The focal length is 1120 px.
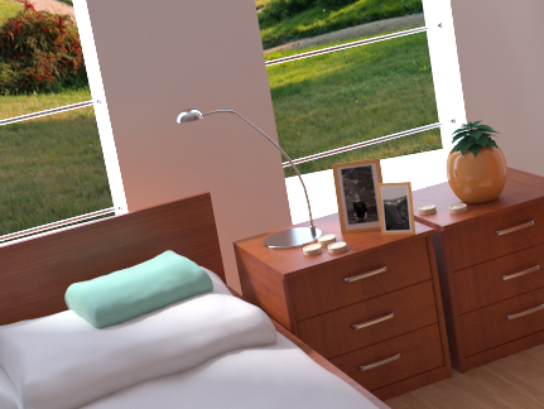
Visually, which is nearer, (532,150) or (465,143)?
(465,143)

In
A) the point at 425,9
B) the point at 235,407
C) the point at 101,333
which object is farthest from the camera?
the point at 425,9

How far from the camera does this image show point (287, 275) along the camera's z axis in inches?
111

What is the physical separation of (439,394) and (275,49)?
9.30 feet

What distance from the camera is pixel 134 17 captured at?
10.8 feet

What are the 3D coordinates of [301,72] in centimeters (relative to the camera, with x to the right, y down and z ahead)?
(14, -66, 554)

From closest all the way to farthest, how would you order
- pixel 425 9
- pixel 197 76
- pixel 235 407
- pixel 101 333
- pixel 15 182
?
1. pixel 235 407
2. pixel 101 333
3. pixel 197 76
4. pixel 425 9
5. pixel 15 182

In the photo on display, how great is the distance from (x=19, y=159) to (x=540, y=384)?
123 inches

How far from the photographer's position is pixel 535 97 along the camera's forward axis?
3.86m

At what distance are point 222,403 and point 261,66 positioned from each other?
1302 mm

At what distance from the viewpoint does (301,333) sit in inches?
114

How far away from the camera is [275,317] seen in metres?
2.97

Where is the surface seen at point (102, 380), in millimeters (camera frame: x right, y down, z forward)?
(-378, 393, 2572)

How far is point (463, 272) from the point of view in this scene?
3044 millimetres

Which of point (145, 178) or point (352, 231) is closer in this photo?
point (352, 231)

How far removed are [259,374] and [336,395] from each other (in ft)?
0.74

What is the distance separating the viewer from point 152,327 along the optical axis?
8.96 ft

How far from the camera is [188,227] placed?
126 inches

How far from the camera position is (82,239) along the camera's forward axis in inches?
122

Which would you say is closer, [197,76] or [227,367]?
[227,367]

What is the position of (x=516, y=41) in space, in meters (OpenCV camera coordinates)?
(0.84, -0.56, 3.79)

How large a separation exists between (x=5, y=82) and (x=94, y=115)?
0.44 m

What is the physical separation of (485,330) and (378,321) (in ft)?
1.15
